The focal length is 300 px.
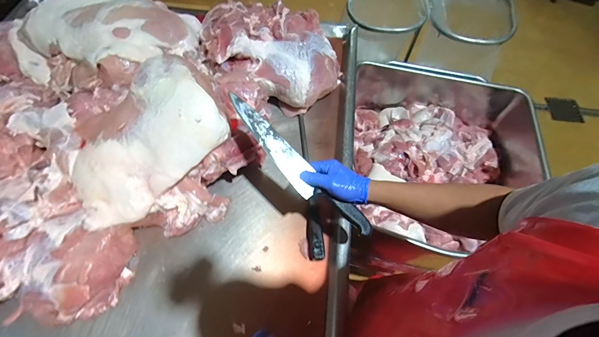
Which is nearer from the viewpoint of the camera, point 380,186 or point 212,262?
point 380,186

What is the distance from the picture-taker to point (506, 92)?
107.7cm

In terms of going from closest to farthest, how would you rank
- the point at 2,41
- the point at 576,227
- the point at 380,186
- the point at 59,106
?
the point at 576,227
the point at 380,186
the point at 59,106
the point at 2,41

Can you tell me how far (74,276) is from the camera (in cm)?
54.7

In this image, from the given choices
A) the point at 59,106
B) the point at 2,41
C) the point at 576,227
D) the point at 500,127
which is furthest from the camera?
the point at 500,127

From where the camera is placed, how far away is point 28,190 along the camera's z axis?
23.92 inches

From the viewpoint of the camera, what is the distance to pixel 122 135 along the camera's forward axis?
0.608m

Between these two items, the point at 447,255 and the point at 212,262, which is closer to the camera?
the point at 212,262

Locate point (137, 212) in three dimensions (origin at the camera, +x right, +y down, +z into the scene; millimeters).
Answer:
(-328, 90, 601)

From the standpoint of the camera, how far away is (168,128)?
0.583 metres

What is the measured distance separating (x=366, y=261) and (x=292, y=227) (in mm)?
485

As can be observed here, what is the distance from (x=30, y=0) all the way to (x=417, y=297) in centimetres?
140.4

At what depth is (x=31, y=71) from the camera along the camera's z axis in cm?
80.6

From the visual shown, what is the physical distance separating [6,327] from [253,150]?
56.6 centimetres

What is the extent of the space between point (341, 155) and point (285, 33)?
1.263 feet

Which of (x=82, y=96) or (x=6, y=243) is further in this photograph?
(x=82, y=96)

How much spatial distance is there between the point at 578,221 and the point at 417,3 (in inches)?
43.90

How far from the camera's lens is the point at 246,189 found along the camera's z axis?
704 mm

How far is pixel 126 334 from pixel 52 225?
0.258m

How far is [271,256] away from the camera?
25.09 inches

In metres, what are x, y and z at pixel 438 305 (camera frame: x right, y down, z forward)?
(0.129, 0.127, 0.275)

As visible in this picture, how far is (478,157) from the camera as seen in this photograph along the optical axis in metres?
1.126

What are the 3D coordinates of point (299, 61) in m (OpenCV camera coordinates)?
(0.000, -0.269, 0.743)
